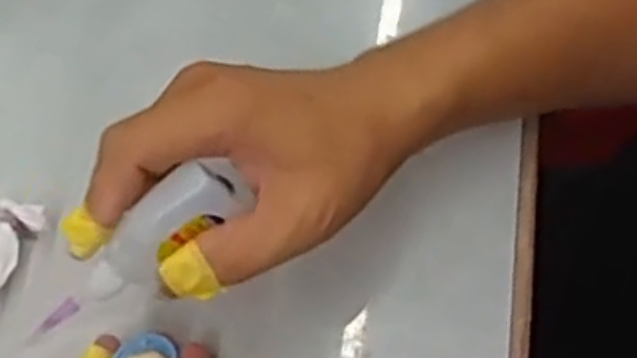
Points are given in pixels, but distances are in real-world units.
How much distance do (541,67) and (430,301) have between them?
0.411 ft

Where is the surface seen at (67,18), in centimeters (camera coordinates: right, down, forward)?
(-14.1, -9.0, 52.7)

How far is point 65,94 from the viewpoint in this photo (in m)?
0.520

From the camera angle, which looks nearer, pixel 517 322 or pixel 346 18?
pixel 517 322

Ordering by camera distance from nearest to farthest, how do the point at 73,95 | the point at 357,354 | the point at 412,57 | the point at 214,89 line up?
1. the point at 214,89
2. the point at 412,57
3. the point at 357,354
4. the point at 73,95

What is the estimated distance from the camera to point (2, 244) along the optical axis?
468 millimetres

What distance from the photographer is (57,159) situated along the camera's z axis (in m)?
0.511

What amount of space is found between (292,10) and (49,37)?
0.136m

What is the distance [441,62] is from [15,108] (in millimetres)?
246

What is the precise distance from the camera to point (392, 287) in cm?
46.6

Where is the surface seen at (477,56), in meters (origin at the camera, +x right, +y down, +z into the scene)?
(0.068, -0.053, 0.409)

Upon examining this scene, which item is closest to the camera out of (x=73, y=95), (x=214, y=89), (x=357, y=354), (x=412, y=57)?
(x=214, y=89)

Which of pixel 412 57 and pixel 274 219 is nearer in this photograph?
pixel 274 219

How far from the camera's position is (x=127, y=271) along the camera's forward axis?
37.0cm

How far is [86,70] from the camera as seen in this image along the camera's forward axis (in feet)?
1.717

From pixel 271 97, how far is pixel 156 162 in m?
0.052

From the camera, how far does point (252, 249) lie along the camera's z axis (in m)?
0.367

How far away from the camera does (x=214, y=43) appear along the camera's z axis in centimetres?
52.7

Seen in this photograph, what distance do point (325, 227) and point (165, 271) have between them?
0.208 feet

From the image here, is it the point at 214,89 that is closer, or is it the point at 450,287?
the point at 214,89

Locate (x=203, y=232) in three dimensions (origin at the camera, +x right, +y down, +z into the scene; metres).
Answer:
(-0.044, 0.020, 0.368)

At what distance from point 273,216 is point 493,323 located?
152mm

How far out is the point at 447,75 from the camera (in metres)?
0.403
